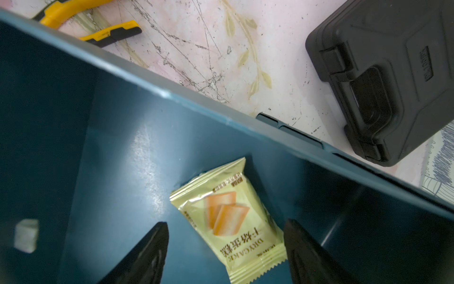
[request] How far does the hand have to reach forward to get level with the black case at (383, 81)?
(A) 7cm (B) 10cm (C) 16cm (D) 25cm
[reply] C
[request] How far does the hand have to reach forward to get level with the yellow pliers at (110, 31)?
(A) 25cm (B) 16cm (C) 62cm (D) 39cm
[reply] B
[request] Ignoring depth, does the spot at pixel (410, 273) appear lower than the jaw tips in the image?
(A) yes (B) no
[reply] A
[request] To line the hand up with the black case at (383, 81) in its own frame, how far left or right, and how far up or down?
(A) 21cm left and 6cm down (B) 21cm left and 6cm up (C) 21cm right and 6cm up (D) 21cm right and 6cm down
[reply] C
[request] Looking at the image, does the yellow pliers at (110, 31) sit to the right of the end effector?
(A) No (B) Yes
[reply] A
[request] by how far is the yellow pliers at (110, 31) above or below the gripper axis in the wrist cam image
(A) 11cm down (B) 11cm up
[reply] B
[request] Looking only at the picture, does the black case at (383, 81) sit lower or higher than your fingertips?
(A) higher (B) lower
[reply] A
